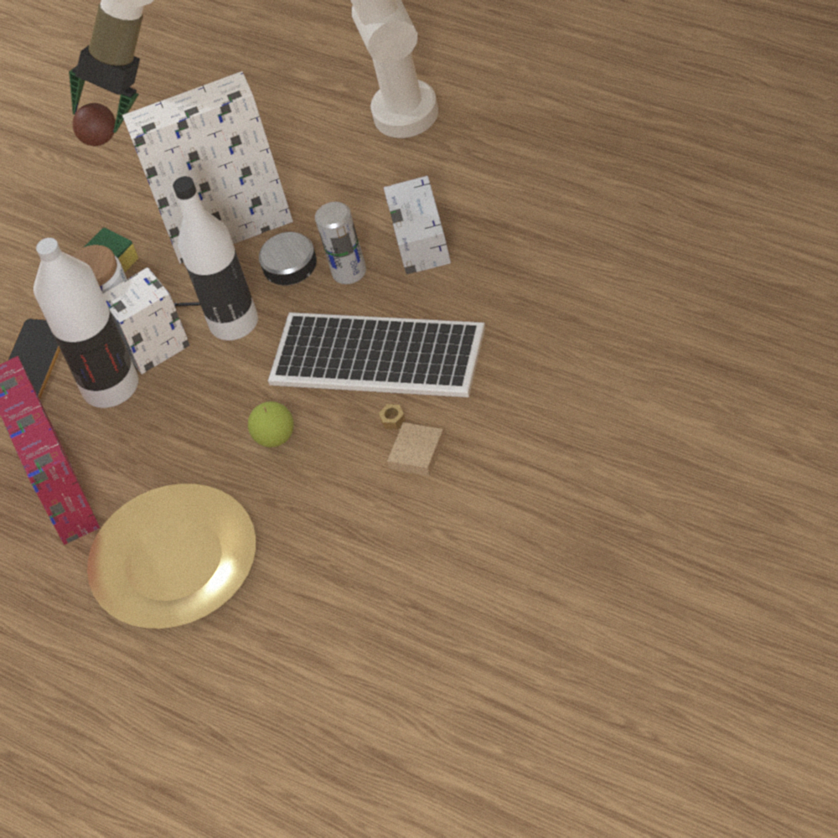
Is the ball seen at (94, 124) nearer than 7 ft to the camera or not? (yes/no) No
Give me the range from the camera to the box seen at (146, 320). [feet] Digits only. 10.4
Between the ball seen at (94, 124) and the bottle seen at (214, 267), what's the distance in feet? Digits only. 1.1
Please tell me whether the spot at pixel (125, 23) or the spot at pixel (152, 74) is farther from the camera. spot at pixel (152, 74)
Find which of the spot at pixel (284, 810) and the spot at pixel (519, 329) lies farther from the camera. spot at pixel (519, 329)
